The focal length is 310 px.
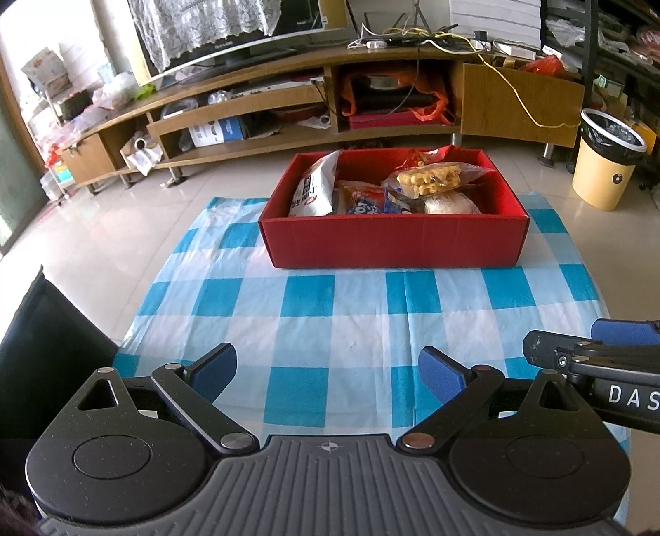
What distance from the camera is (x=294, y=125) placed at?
1034 millimetres

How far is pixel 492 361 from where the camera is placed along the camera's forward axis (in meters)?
0.25

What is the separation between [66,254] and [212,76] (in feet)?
3.39

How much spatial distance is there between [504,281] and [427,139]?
92.6 cm

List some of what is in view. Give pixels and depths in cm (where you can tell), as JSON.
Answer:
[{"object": "red box", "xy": [394, 241], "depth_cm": 30.5}, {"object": "white packet", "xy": [313, 189], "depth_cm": 35.6}, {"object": "yellow bin", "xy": [602, 177]}, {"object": "cloth", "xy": [363, 325], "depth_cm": 29.4}]

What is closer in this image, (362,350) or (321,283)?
(362,350)

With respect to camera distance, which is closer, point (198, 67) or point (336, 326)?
point (336, 326)

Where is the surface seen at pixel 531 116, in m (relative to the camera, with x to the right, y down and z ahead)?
(0.615, -0.495, 0.695)

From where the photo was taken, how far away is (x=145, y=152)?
1.06 meters

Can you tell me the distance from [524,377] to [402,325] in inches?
5.14

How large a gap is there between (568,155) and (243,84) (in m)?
1.22

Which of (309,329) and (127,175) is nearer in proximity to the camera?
(309,329)

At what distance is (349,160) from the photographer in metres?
0.43

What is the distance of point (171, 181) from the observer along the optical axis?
45.50 inches

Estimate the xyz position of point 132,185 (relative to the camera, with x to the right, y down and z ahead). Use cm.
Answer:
(-100.7, -47.7, 129.0)

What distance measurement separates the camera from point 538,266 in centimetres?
30.4

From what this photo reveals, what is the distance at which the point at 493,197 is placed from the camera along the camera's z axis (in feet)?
1.14

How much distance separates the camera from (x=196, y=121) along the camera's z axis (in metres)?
0.90
